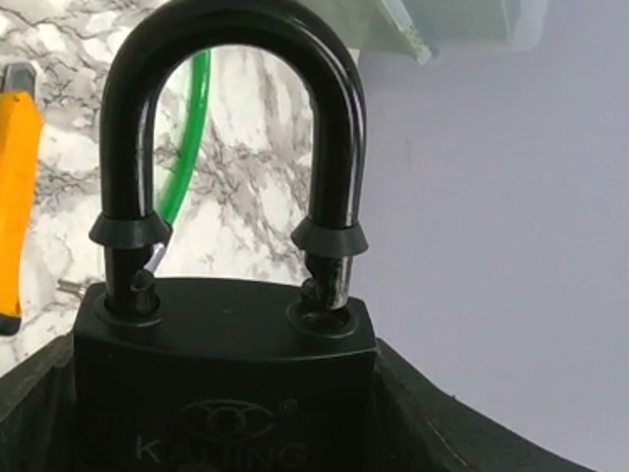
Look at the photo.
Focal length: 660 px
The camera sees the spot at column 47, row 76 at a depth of 361 millimetres.
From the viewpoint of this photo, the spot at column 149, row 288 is 113 millimetres away.
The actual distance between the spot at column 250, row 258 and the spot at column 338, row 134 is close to 533 millimetres.
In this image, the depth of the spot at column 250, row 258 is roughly 630 millimetres.
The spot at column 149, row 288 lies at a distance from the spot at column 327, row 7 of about 562 millimetres.
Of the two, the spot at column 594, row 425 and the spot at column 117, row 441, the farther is the spot at column 594, row 425.
